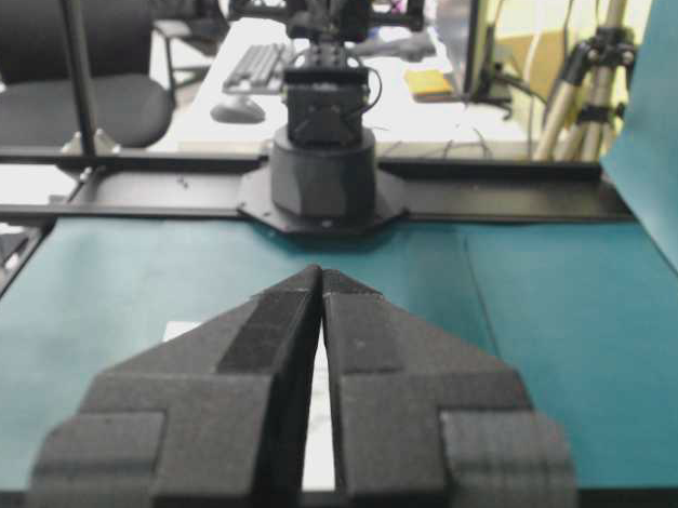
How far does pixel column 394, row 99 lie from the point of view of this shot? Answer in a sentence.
Measured from the camera, pixel column 394, row 99 is 120.9 centimetres away.
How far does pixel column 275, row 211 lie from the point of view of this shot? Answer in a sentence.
Measured from the camera, pixel column 275, row 211 is 75.9 centimetres away.
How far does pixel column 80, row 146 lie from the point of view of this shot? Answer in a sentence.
Measured from the camera, pixel column 80, row 146 is 88.5 centimetres away.
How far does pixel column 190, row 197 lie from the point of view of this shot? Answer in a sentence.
Measured from the camera, pixel column 190, row 197 is 82.3 centimetres away.
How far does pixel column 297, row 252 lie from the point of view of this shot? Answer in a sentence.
Measured from the camera, pixel column 297, row 252 is 72.2 centimetres away.
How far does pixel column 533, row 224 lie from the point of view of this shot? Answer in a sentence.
Measured from the camera, pixel column 533, row 224 is 79.2 centimetres away.
